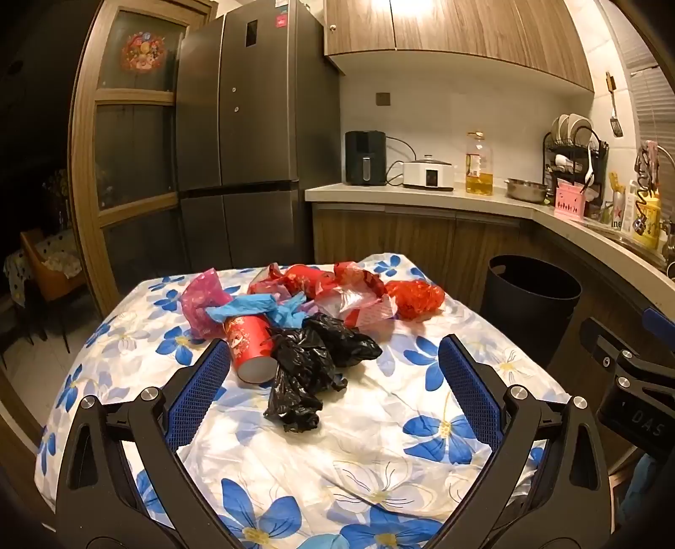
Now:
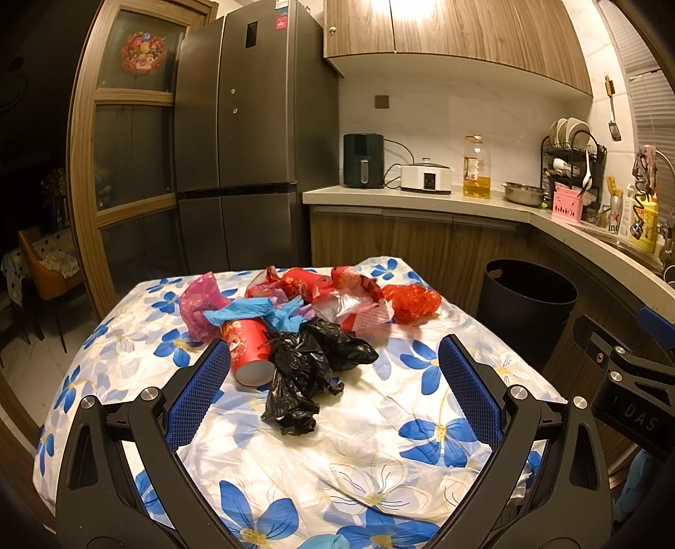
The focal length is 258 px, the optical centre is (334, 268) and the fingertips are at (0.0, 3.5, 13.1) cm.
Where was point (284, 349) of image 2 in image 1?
[287, 345]
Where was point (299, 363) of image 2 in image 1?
[302, 359]
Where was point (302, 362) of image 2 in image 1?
[305, 358]
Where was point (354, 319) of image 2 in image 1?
[357, 315]
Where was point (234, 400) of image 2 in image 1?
[236, 398]
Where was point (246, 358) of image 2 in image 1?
[248, 354]
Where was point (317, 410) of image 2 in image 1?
[321, 407]
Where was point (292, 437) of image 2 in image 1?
[295, 434]
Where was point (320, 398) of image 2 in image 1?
[324, 395]
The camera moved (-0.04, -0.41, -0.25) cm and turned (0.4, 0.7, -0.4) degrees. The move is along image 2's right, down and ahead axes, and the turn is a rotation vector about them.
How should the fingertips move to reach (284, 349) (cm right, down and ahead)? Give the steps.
In image 1: (287, 345)
Lens distortion: small
Corrected for the turn = (287, 345) rotated by (-0.4, -0.7, 0.4) degrees = (283, 347)
Shift in y = 347 - 349 = -2 px, too small to triangulate
Depth by eye: about 26.7 cm
Right of the camera: about -5.4 cm
Down from the camera: about 8.8 cm
Offset = (right, down, depth) - fingertips = (-5.4, 8.8, 26.7) - (0.0, 3.5, 13.1) = (-5.4, 5.3, 13.6) cm
Between the fingers? no
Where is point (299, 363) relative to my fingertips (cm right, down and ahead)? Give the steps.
In image 1: (302, 359)
Lens distortion: small
Corrected for the turn = (302, 359) rotated by (-0.4, -0.7, 0.4) degrees = (298, 361)
Shift in y = 361 - 363 = -2 px, too small to triangulate
Depth by eye: about 25.2 cm
Right of the camera: about -3.7 cm
Down from the camera: about 9.8 cm
Offset = (right, down, depth) - fingertips = (-3.7, 9.8, 25.2) - (0.0, 3.5, 13.1) = (-3.7, 6.3, 12.1) cm
Between the fingers? no
